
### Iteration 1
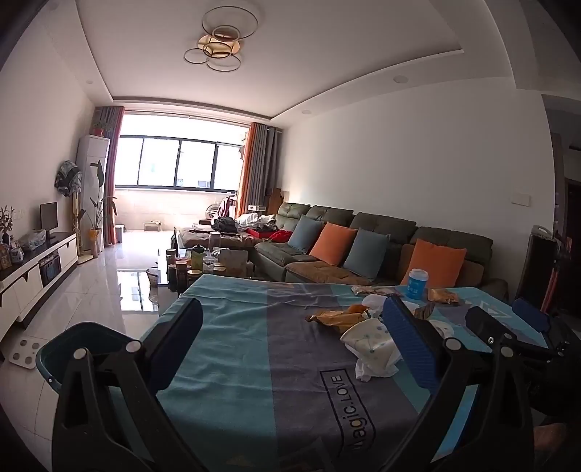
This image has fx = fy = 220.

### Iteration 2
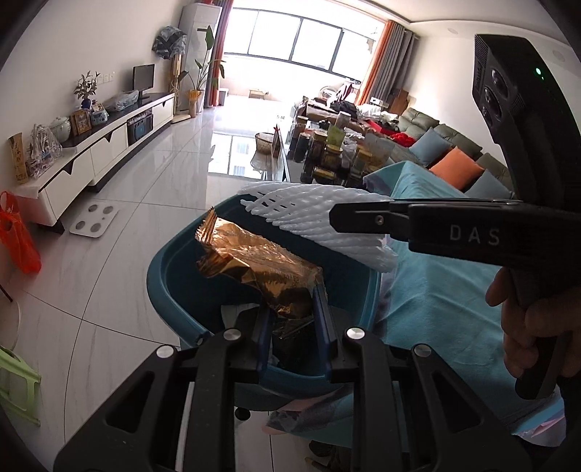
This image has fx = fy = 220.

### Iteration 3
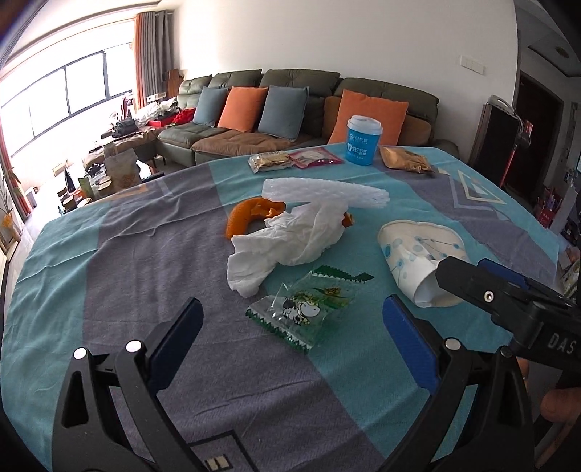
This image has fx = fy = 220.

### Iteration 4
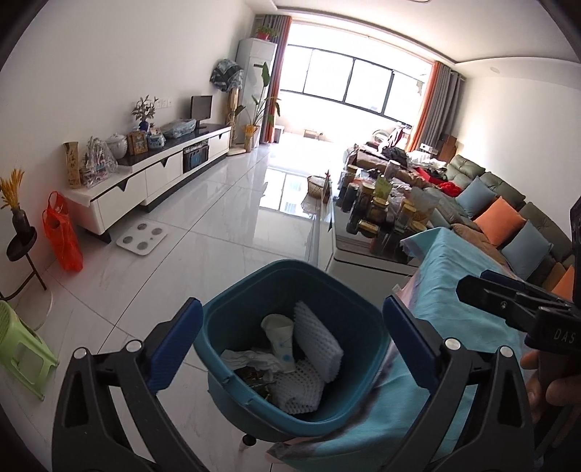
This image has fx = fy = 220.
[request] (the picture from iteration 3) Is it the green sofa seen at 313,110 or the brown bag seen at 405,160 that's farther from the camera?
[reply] green sofa
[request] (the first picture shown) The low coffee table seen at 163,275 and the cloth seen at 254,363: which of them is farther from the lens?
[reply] low coffee table
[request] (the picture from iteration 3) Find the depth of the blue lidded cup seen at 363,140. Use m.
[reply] 0.34
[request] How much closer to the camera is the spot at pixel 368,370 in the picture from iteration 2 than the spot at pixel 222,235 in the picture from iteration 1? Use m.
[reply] 2.63
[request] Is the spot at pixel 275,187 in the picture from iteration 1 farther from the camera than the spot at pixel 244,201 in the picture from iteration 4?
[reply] Yes
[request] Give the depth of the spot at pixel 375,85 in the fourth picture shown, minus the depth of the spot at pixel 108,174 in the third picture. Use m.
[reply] 3.06
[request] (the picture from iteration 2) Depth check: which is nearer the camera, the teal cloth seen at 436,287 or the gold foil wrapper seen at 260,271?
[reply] gold foil wrapper
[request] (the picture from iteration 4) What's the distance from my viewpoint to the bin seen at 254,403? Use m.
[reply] 0.15
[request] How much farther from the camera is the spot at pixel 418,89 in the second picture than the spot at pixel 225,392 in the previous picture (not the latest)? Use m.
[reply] 2.36
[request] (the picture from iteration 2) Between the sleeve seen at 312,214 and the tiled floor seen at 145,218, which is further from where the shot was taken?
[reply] tiled floor
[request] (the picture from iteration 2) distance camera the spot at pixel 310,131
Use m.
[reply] 1.20
